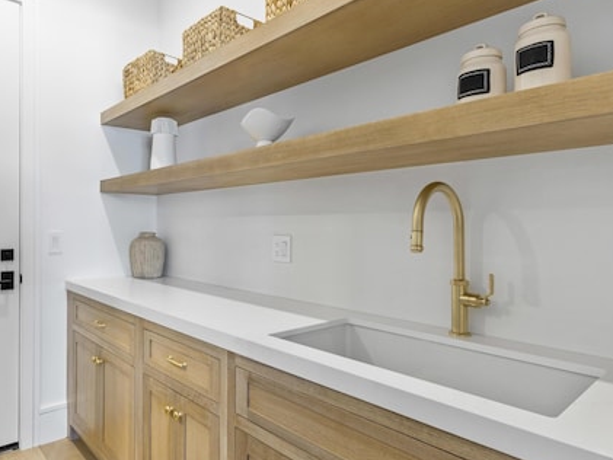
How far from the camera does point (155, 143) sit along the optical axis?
2.25m

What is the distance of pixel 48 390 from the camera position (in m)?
2.19

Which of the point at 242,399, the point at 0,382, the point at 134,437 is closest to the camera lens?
the point at 242,399

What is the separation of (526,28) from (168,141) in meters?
1.70

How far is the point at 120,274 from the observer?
8.10 ft

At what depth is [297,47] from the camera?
1.48 m

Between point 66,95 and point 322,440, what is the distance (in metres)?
2.19

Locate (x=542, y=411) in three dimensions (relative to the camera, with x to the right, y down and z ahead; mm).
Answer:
(529, 413, 1103)

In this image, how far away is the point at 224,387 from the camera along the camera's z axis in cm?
123

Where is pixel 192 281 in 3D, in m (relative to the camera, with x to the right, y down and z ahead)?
(-0.60, 0.27, 2.29)

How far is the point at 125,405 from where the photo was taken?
1.69 m

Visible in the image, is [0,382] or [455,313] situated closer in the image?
[455,313]

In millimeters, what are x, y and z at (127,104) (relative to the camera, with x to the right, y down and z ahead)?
(-921, -646, 2177)

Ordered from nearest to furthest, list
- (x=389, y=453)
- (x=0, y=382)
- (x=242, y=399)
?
(x=389, y=453) < (x=242, y=399) < (x=0, y=382)

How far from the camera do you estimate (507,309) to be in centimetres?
127

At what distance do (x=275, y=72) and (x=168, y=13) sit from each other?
134cm

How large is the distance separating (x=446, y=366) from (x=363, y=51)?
1.00 m

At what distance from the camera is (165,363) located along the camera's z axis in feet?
4.81

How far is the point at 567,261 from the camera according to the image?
3.86 feet

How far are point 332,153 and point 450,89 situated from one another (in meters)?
0.42

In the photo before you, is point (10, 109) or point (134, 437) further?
point (10, 109)

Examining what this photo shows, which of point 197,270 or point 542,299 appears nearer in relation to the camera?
point 542,299

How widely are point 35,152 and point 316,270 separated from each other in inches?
62.5
